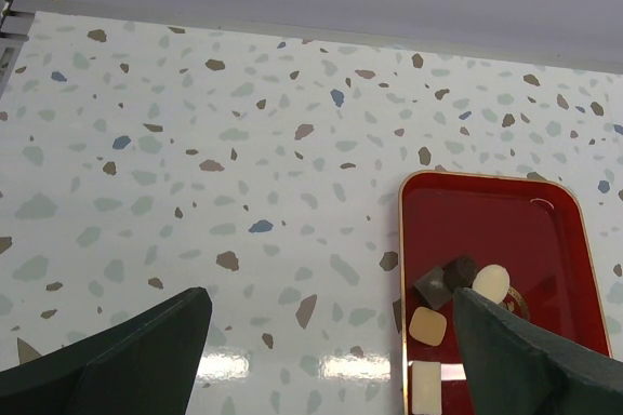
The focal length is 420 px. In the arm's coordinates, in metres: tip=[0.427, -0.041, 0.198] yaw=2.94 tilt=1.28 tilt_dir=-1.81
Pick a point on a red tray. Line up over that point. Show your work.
Red tray: pixel (520, 224)
Spot straight below the gripper: (311, 364)
Offset right in the image ≈ 0.187 m
Offset up in the image ≈ 0.125 m
Image right, in the arm's axes = (cos(yaw), sin(yaw)) = (cos(2.94), sin(2.94)) = (-0.980, 0.200)
Image up, in the arm's axes = (-sin(yaw), cos(yaw)) = (-0.200, -0.980)
Move = offset right * image right + offset up * image up = 0.187 * (-0.980, 0.200) + 0.125 * (-0.200, -0.980) = (-0.208, -0.085) m
New position = tip + move = (0.427, -0.041) + (-0.208, -0.085) = (0.219, -0.126) m
Distance to move = sqrt((-0.208)^2 + (-0.085)^2) = 0.225 m
Lined up to begin with (within 0.02 m)? 0.225 >= 0.02, so no
